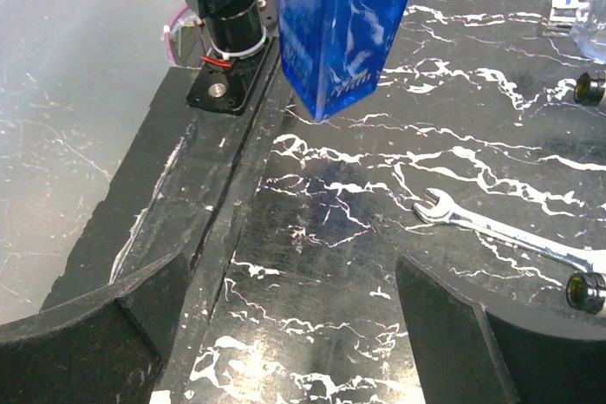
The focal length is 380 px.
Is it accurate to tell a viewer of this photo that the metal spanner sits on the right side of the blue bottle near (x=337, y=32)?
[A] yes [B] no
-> A
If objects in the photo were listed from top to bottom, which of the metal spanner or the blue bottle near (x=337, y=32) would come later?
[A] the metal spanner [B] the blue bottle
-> A
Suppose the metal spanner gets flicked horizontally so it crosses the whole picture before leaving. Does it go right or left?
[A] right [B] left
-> B
